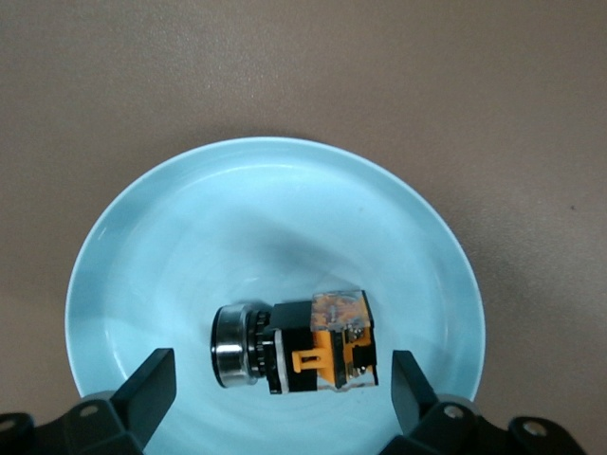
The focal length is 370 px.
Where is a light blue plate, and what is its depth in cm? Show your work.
Location: (275, 220)
Opposite edges: (67, 296), (479, 296)
Apparent size = 479 − 67 = 412 px
Actual size ≈ 17.9 cm
Distance = focal length × actual size / apparent size = 370 × 17.9 / 412 = 16.1 cm
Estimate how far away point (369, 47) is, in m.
0.15
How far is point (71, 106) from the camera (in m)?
0.16
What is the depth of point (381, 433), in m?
0.18
